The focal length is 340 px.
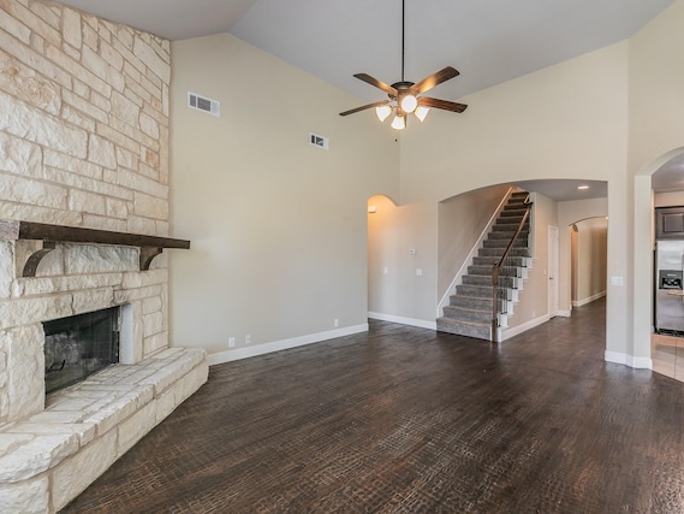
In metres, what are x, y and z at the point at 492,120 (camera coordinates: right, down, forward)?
(2.62, -2.36, 5.71)

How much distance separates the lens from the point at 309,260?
5.58 m

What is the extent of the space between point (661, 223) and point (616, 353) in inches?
151

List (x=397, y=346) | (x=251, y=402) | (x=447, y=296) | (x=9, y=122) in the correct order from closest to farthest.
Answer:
(x=9, y=122) < (x=251, y=402) < (x=397, y=346) < (x=447, y=296)

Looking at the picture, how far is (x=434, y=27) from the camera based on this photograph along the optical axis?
4204mm

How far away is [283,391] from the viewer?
12.1ft

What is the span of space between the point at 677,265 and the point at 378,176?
5979 mm

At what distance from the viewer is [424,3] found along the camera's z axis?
12.5 feet

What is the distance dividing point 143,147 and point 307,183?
7.95 feet

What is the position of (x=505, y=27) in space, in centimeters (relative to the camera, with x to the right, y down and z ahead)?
(210, -294, 419)

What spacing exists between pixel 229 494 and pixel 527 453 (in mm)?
2134

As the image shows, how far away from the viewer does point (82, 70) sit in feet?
9.48

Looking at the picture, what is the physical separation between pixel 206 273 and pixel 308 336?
79.1 inches

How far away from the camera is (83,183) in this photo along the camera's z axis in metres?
2.86

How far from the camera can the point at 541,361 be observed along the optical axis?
182 inches

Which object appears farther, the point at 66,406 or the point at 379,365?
the point at 379,365

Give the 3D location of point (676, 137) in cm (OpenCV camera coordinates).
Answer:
(390, -139, 371)

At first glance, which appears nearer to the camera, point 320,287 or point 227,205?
point 227,205

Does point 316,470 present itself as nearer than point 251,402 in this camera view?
Yes

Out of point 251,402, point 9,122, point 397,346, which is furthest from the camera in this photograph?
point 397,346

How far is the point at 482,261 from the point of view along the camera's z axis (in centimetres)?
740

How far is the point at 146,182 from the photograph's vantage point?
12.0 ft

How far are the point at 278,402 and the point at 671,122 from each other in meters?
5.50
